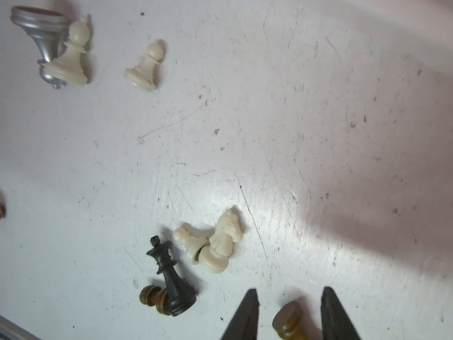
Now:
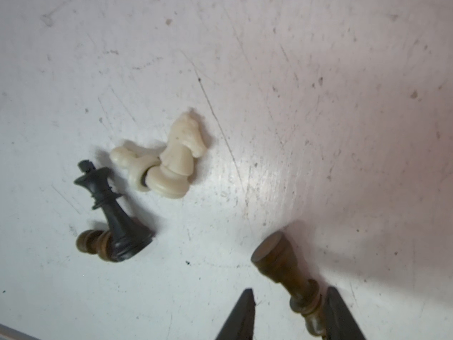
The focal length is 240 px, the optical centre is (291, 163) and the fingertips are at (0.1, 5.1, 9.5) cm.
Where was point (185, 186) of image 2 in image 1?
[226, 262]
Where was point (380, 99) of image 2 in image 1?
[370, 212]
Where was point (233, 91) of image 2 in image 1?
[264, 196]
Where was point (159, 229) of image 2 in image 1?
[201, 290]
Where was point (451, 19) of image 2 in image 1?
[418, 164]
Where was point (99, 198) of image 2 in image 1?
[162, 265]
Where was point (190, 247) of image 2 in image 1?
[224, 306]
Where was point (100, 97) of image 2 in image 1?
[169, 191]
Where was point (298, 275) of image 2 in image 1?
out of view
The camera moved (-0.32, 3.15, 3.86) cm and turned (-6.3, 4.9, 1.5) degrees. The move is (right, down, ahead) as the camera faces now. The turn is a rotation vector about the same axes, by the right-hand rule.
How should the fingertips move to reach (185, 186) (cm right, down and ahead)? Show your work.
Match in image 1: (226, 262)
Lens distortion: small, but non-square pixels can throw off triangulation
Depth ≈ 10.8 cm
Right of the camera = (x - centre x) × depth / focal length = (185 - 291) × 10.8 / 240 = -4.8 cm
Down from the camera = (y - centre y) × depth / focal length = (186 - 163) × 10.8 / 240 = 1.0 cm
From the fingertips = (right, down, depth) - fingertips = (-4.8, 1.0, 10.8) - (0.1, 5.1, 9.5) = (-4.9, -4.1, 1.3) cm
Between the fingers? no
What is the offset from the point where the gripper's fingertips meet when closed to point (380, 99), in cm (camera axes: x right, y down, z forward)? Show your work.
Match in image 1: (370, 212)
Lens distortion: small, but non-square pixels can throw off triangulation
Depth ≈ 9.2 cm
Right of the camera ≈ 3.4 cm
Down from the camera ≈ -2.3 cm
From the fingertips = (right, down, depth) - fingertips = (3.4, -2.3, 9.2) - (0.1, 5.1, 9.5) = (3.3, -7.4, -0.3) cm
Between the fingers? no
